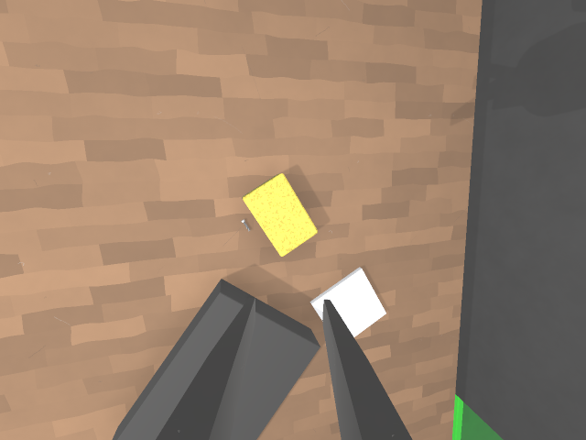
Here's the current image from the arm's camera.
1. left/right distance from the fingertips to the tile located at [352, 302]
Right by 97 mm.
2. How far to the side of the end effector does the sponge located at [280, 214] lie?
Left by 15 mm.
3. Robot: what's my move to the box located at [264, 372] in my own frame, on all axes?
Left by 37 mm, down by 208 mm and forward by 184 mm.
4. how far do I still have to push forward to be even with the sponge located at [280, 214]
Approximately 223 mm.
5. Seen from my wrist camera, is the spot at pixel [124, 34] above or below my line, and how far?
Up by 207 mm.
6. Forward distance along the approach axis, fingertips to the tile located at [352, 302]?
Approximately 261 mm.
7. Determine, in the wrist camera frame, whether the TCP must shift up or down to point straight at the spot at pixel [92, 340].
Down.
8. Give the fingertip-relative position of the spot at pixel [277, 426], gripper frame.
Left by 23 mm, down by 353 mm and forward by 226 mm.
